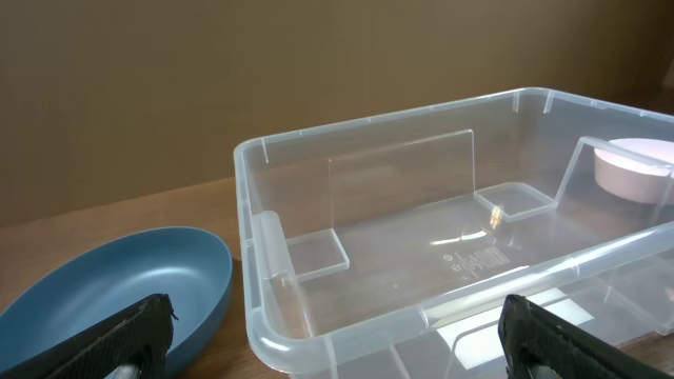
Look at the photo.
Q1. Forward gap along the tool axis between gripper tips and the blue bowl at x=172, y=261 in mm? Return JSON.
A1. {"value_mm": 242}

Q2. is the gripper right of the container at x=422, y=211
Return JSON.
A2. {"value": false}

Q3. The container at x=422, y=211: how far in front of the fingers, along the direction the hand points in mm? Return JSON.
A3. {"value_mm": 322}

